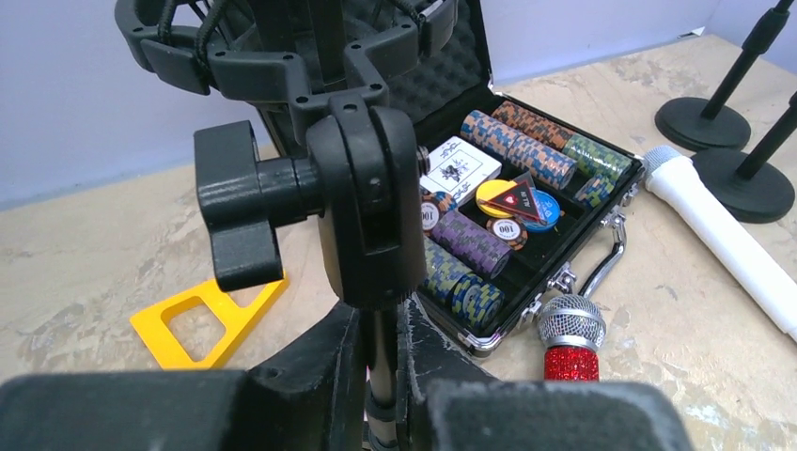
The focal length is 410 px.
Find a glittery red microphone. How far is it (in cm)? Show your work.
Pixel: (571, 318)
Endpoints: (541, 338), (603, 338)
Size in the image = 603 − 541 = 62 px
Physical size ≈ 4.5 cm
Distance from the camera = focal length × physical size ÷ size in the image = 410 × 4.5 ÷ 62 = 29.8 cm
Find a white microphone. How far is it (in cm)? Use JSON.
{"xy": [673, 182], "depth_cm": 41.8}
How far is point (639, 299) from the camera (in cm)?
37.1
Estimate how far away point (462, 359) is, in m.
0.083
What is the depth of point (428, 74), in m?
0.468
